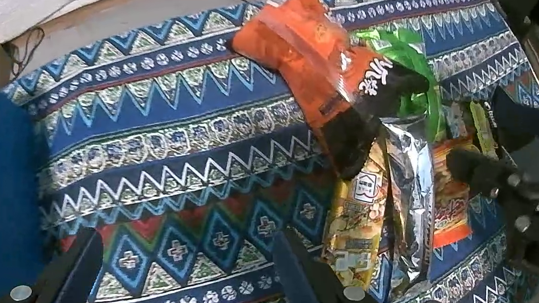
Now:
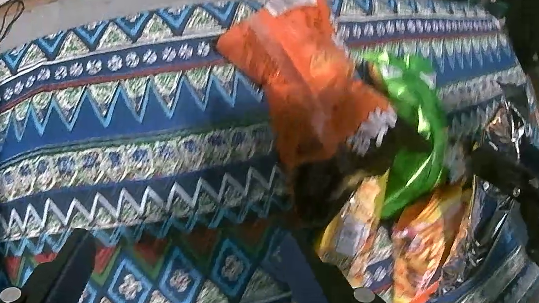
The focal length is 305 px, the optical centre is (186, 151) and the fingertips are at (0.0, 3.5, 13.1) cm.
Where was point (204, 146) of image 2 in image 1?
[231, 125]
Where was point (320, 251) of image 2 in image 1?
[340, 201]
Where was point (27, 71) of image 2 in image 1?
[69, 77]
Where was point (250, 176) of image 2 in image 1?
[272, 146]
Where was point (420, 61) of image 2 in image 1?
[409, 34]
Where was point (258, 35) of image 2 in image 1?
[268, 24]
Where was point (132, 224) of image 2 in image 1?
[176, 194]
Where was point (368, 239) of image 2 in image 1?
[381, 187]
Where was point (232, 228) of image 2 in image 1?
[262, 192]
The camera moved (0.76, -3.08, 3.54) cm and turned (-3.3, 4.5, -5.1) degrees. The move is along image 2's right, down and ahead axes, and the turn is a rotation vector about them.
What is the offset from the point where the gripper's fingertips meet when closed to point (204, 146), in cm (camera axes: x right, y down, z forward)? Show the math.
Same point in image 1: (231, 125)
Lens distortion: small
Corrected for the turn = (231, 125) rotated by (3.3, -4.5, 5.1) degrees = (210, 111)
Disparity in y = 111 - 146 = -35 px
Pixels from centre = 111 - 151 = -40 px
Depth = (focal length × move down - pixels from centre × move ahead) / disparity = (305 × (-3.08) - (-40) × 3.54) / (-35) = (-939.4 - (-141.6)) / (-35) = -797.8 / (-35) = 22.8 cm
Right of the camera = (x - centre x) × depth / focal length = (204 - 186) × 22.8 / 305 = 1.3 cm
Down from the camera = (y - centre y) × depth / focal length = (146 - 151) × 22.8 / 305 = -0.4 cm
Offset = (right, down, depth) - fingertips = (1.3, -0.4, 22.8) - (0.0, 3.5, 13.1) = (1.3, -3.9, 9.7) cm
Between the fingers? no
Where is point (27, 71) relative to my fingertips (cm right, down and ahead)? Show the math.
Same point in image 1: (69, 77)
Lens distortion: too large to triangulate
Depth by eye ≈ 22.5 cm
Right of the camera ≈ -13.4 cm
Down from the camera ≈ -6.8 cm
Offset = (right, down, depth) - fingertips = (-13.4, -6.8, 22.5) - (0.0, 3.5, 13.1) = (-13.4, -10.3, 9.4) cm
Between the fingers? no
